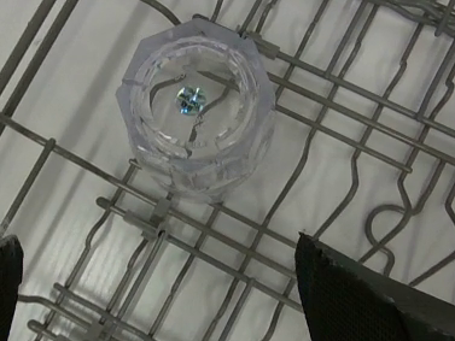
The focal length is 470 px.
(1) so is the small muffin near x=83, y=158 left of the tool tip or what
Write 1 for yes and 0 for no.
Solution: no small muffin visible
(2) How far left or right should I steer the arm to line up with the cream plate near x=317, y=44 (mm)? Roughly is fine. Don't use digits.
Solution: not in view
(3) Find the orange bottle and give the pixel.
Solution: no orange bottle visible
